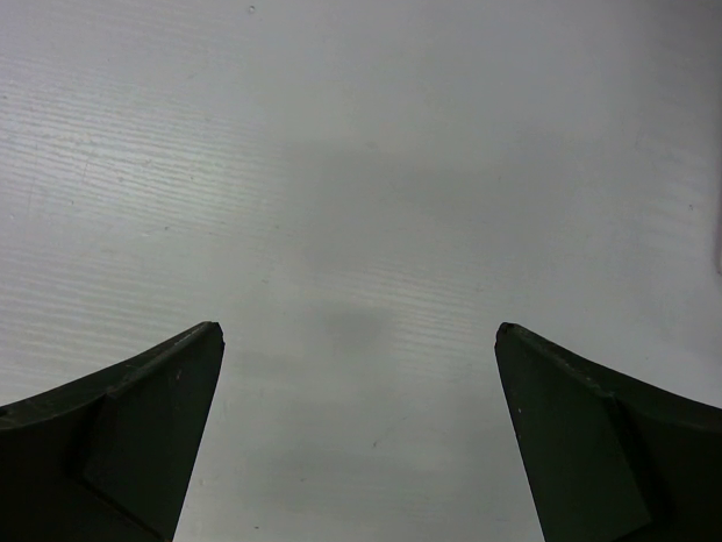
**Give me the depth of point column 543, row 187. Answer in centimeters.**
~23.6 centimeters

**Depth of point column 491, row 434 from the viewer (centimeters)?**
~22.3 centimeters

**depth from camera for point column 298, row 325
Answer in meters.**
~0.209 meters

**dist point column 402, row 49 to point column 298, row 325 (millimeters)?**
~144 millimeters

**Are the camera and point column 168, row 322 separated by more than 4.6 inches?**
Yes

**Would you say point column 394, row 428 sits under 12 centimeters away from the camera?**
No

